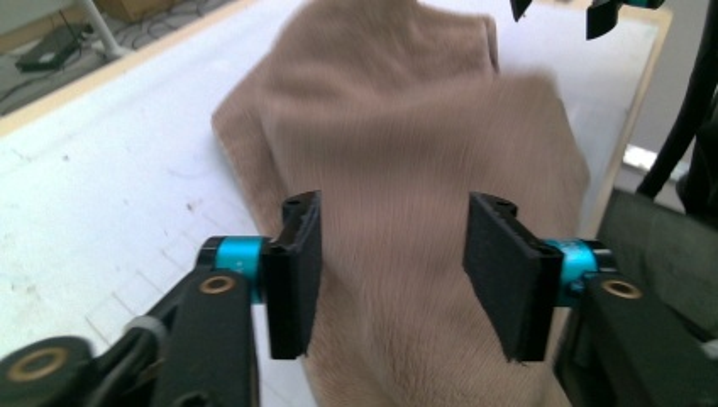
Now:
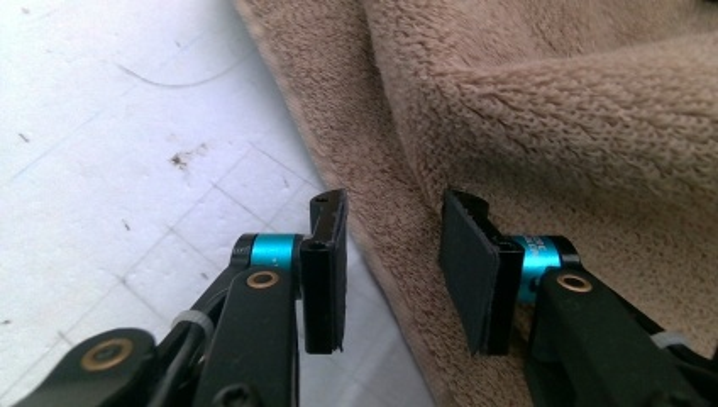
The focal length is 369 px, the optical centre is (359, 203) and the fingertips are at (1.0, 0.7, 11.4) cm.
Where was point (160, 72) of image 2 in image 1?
[185, 170]
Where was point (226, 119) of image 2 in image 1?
[212, 189]
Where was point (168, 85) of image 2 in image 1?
[189, 177]
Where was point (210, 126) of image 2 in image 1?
[205, 193]
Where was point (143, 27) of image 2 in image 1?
[179, 151]
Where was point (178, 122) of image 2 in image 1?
[191, 192]
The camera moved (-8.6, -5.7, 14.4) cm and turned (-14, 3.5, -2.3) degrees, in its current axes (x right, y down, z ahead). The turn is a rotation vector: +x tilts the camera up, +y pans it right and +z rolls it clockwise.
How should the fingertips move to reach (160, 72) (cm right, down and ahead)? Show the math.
Same point in image 1: (185, 170)
Lens distortion: small
Without the rotation = (185, 170) rotated by (14, -3.5, 2.3) degrees = (149, 64)
Shift in x = 149 - 160 = -11 px
Pixels from centre = 149 - 359 = -210 px
Depth = (focal length · move right - pixels from centre · move ahead) / shift = (369 · (-8.6) - (-210) · 14.4) / (-11) = (-3173.4 - (-3024)) / (-11) = -149.4 / (-11) = 13.6 cm
Right of the camera = (x - centre x) · depth / focal length = (160 - 359) · 13.6 / 369 = -7.3 cm
Down from the camera = (y - centre y) · depth / focal length = (72 - 203) · 13.6 / 369 = -4.8 cm
From the fingertips = (right, down, depth) - fingertips = (-7.3, -4.8, 13.6) - (1.0, 0.7, 11.4) = (-8.3, -5.5, 2.2) cm
If I closed now, would that point be between the fingertips? no
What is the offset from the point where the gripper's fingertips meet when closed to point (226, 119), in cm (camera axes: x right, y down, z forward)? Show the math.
Same point in image 1: (212, 189)
Lens distortion: small
Without the rotation = (212, 189) rotated by (14, -3.5, 2.3) degrees = (181, 87)
Shift in x = 181 - 226 = -45 px
Pixels from centre = 181 - 359 = -178 px
Depth = (focal length · move right - pixels from centre · move ahead) / shift = (369 · (-8.6) - (-178) · 14.4) / (-45) = (-3173.4 - (-2563.2)) / (-45) = -610.2 / (-45) = 13.6 cm
Right of the camera = (x - centre x) · depth / focal length = (226 - 359) · 13.6 / 369 = -4.9 cm
Down from the camera = (y - centre y) · depth / focal length = (119 - 203) · 13.6 / 369 = -3.1 cm
From the fingertips = (right, down, depth) - fingertips = (-4.9, -3.1, 13.6) - (1.0, 0.7, 11.4) = (-5.9, -3.8, 2.2) cm
If I closed now, would that point be between the fingertips? no
